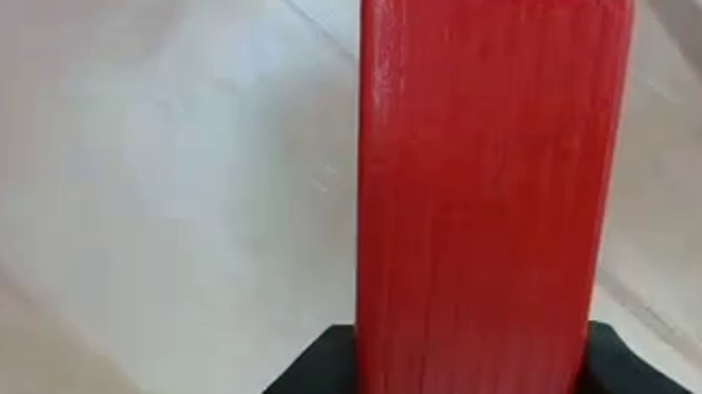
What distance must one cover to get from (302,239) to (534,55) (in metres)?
0.081

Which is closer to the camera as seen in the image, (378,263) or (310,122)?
(378,263)

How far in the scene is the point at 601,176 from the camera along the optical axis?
75mm

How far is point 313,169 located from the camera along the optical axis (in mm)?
140

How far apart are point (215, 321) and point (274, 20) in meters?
0.065

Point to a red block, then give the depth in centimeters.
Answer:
(475, 286), 8.1 centimeters

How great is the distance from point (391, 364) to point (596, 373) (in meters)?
0.025

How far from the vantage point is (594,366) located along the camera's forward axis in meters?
0.083

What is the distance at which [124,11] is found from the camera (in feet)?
0.457

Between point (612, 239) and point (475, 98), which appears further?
point (612, 239)

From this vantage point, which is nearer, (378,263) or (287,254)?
(378,263)

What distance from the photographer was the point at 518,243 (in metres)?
0.078

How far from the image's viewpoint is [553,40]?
0.236 ft

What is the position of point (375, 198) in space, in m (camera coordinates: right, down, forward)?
(0.003, 0.000, 0.081)

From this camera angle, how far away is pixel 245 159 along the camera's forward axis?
142 mm

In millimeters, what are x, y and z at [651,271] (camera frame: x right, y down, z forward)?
(59, 15, 132)

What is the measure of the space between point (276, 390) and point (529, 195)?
36 millimetres

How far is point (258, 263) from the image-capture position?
0.486ft
